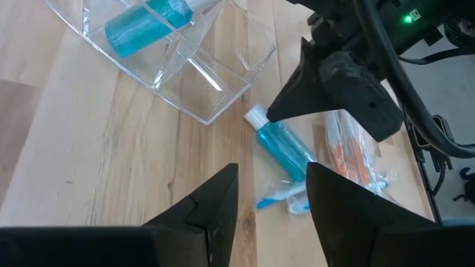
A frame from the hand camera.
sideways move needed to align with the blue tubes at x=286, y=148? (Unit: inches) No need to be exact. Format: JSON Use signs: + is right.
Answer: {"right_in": 1}
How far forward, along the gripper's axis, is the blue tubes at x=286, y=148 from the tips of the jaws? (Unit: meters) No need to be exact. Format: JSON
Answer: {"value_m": 0.15}
